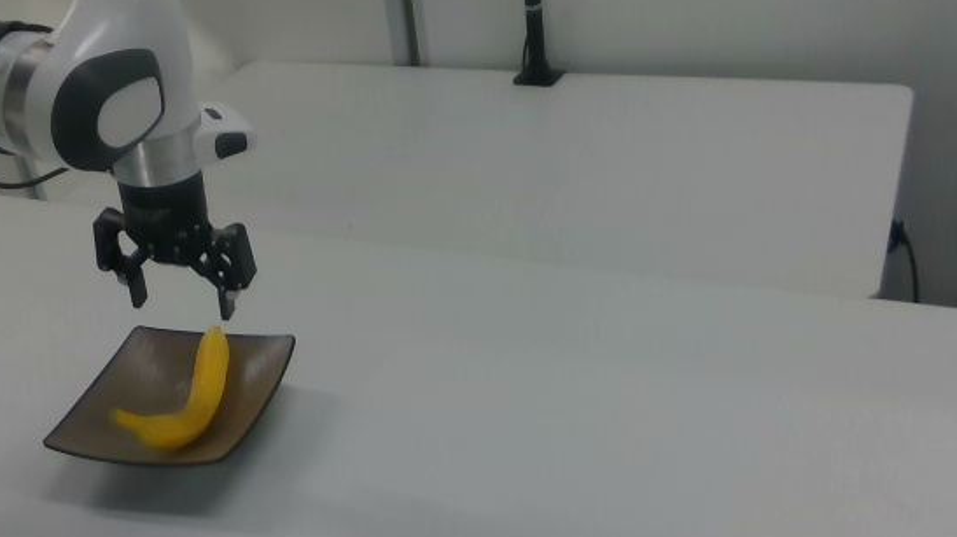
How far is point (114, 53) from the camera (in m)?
0.801
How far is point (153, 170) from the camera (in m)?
0.903
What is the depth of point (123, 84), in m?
0.794
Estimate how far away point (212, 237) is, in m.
0.981
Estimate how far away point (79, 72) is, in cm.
77.6
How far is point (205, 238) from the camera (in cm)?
97.8
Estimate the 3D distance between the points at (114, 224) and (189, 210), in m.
0.095
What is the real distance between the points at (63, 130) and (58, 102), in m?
0.021
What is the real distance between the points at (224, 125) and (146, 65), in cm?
12.4
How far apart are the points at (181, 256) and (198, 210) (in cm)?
5.1
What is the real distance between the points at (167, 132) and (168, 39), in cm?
8.1
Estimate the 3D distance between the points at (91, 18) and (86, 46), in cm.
2.6
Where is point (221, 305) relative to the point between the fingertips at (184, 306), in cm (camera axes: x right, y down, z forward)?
4.1, -0.2, -2.9
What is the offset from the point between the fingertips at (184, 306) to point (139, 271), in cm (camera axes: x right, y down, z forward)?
-4.3, -3.4, -1.0
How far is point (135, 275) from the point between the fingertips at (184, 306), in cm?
5.7
